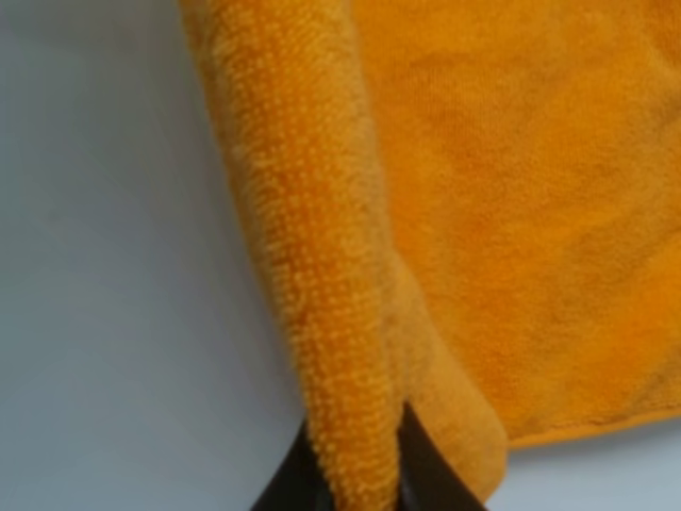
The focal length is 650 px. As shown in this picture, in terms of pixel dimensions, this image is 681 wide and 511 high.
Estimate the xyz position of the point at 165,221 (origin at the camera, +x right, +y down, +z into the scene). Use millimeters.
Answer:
(-58, -11, 211)

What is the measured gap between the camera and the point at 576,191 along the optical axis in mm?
229

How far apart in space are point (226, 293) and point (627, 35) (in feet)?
0.547

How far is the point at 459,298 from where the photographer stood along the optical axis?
0.730 feet

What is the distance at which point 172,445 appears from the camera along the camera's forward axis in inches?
8.47

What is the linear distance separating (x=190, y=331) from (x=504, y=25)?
0.480 ft

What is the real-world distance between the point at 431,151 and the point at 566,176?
50 mm

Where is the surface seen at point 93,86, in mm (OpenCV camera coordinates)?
(-78, -53, 204)

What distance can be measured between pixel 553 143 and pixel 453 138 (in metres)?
0.037

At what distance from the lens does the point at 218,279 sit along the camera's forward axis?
216 millimetres

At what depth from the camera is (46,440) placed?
20.5cm

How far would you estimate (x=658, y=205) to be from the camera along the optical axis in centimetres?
23.7

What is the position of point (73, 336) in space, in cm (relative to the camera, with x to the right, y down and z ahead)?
(-8.5, 2.5, 20.6)

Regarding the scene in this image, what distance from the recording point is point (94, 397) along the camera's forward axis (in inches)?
8.20

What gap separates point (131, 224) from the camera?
208mm

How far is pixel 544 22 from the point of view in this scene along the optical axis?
0.223 m

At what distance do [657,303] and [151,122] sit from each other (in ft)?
0.618

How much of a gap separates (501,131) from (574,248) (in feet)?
0.161
